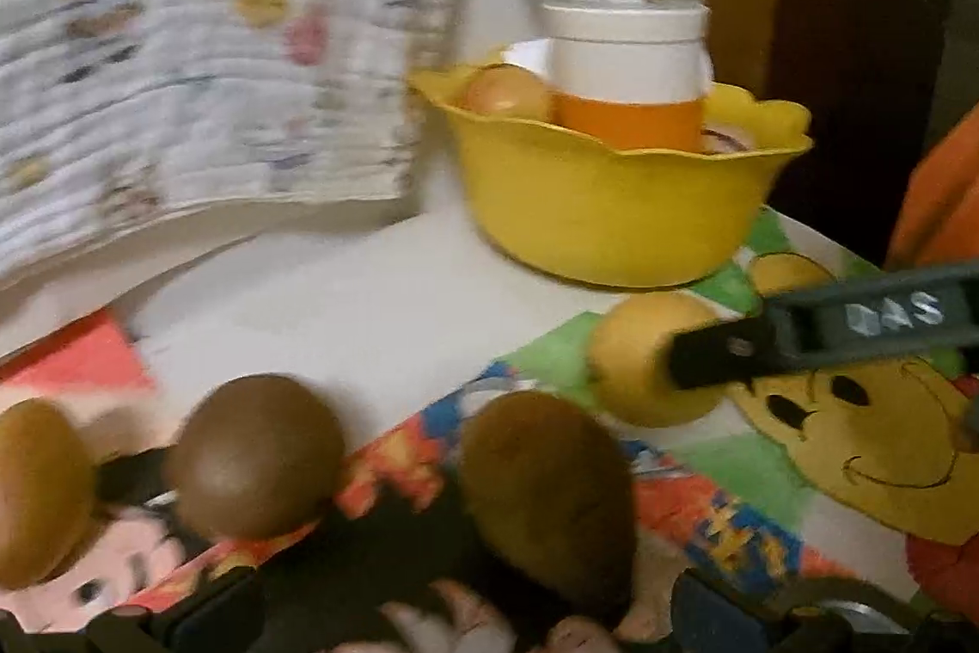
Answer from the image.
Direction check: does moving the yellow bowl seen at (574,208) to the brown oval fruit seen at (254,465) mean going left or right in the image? Left.
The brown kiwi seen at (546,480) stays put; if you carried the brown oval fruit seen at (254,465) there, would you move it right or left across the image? Right.
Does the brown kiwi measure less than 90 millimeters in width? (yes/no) Yes.
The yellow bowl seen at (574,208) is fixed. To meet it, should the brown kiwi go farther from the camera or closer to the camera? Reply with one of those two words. Farther.
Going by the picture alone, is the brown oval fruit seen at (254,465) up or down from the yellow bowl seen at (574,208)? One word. Down.
